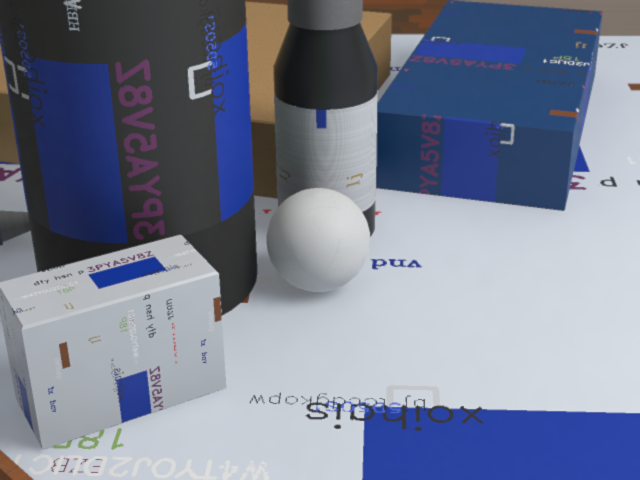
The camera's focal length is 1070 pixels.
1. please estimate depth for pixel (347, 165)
43.8 cm.
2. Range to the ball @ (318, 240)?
Its depth is about 40.0 cm.
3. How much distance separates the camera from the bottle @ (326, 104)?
42.3 cm or so.
